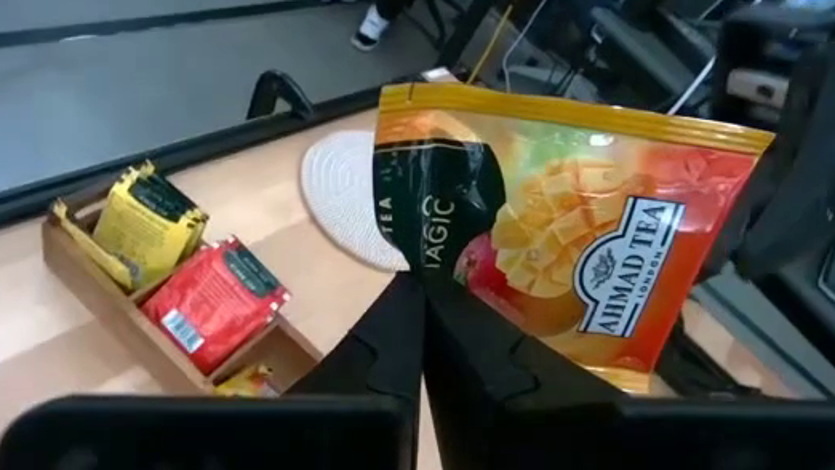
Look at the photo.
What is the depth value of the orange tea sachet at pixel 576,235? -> 10.9 cm
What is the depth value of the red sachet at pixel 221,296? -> 36.2 cm
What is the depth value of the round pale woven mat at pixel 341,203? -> 54.1 cm
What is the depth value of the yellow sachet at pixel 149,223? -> 37.1 cm
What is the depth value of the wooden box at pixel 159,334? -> 34.0 cm
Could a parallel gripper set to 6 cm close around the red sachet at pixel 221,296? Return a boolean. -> false
